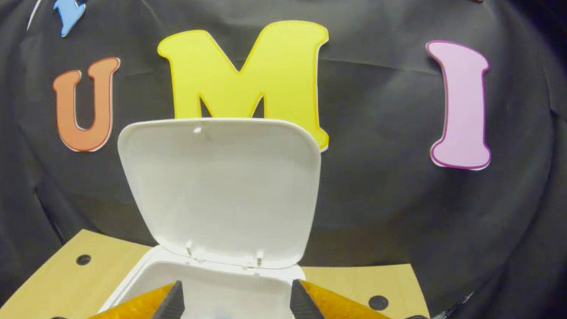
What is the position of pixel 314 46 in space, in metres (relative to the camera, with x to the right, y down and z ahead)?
(0.068, -0.239, 0.388)

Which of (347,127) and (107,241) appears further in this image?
(107,241)

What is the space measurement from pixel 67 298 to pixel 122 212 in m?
0.35

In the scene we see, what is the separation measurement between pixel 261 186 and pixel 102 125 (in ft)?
1.75

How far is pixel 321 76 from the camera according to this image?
15.93 inches

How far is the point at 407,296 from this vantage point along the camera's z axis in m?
0.44

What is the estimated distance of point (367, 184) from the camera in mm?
447

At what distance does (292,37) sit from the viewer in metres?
0.39

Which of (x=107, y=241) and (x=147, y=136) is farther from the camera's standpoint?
(x=107, y=241)

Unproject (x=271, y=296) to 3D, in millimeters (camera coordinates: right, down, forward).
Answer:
(-7, 202, 256)

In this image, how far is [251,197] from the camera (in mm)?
202

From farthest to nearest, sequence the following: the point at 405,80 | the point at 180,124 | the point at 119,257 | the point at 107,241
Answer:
the point at 107,241, the point at 119,257, the point at 405,80, the point at 180,124

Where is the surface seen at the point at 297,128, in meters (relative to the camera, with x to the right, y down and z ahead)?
(0.011, -0.026, 0.170)

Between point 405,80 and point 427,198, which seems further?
point 427,198

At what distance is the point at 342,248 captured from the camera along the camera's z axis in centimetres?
51.4

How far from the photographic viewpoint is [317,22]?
37.3 cm

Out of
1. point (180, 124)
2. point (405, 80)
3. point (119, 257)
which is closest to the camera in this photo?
point (180, 124)

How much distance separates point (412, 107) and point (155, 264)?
51.4cm

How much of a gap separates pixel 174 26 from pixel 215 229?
0.48m

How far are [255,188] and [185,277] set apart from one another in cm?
19.1

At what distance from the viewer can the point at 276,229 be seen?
0.22 metres

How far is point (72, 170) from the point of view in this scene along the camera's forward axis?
1.659 feet

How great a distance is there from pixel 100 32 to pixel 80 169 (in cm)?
47.9
